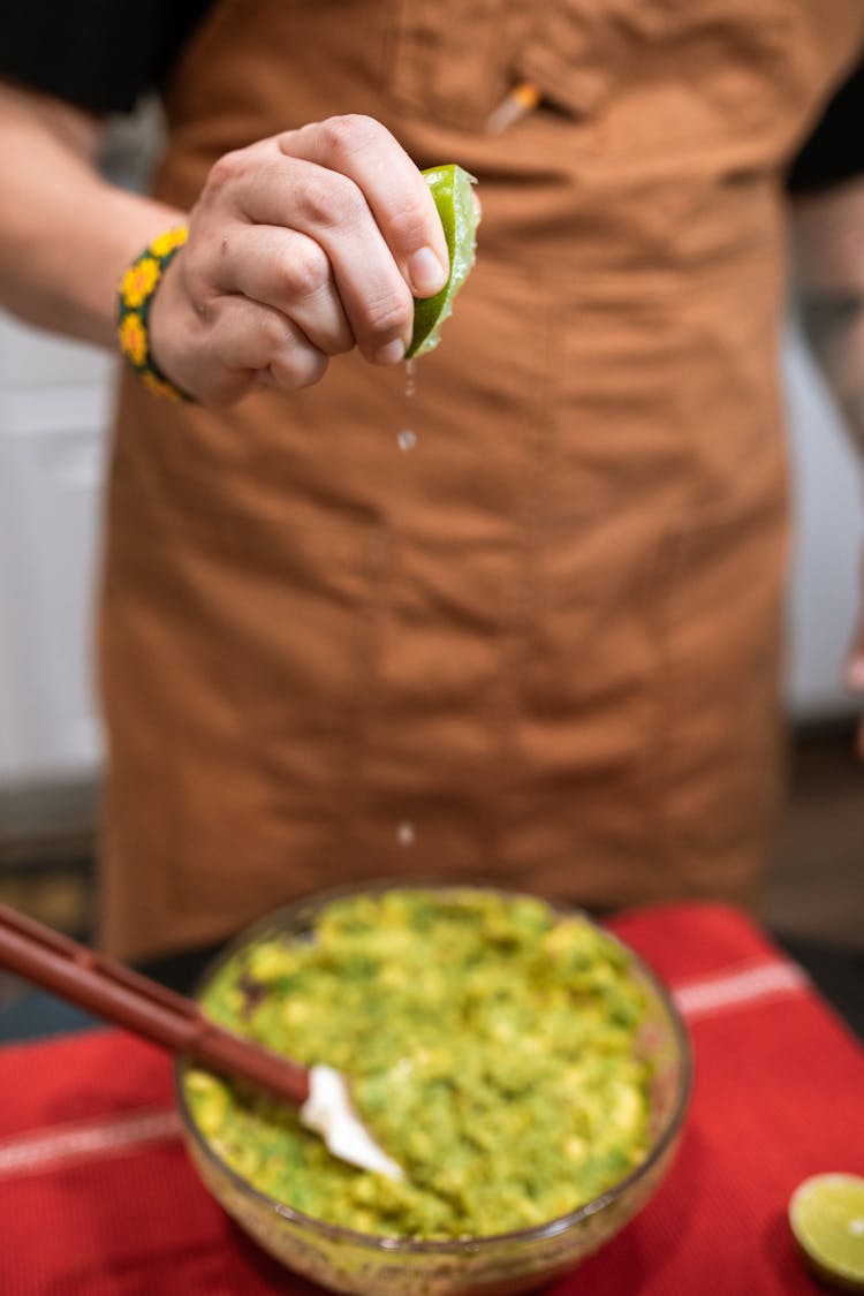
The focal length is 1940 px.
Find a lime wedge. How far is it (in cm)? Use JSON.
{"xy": [457, 250], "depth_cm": 55.3}
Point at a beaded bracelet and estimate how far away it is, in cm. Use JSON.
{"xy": [141, 310], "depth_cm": 64.1}
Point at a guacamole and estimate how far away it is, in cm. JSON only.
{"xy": [438, 1060], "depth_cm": 70.4}
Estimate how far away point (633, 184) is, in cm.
84.3
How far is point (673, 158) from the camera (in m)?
0.853
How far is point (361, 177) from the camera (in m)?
0.541
